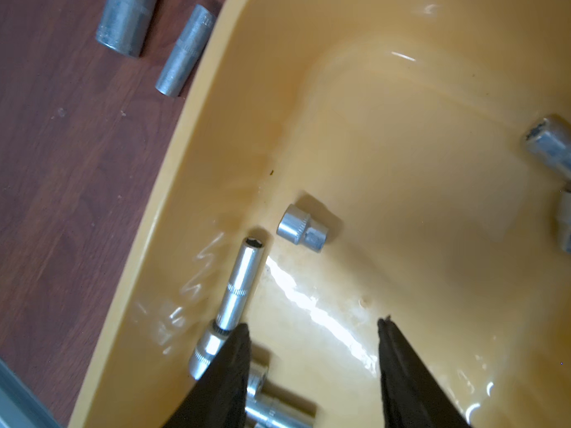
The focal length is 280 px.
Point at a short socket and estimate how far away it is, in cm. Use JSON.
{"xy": [299, 228], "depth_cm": 12.8}
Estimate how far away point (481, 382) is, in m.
0.13
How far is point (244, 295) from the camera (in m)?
0.14
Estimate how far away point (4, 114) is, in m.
0.17
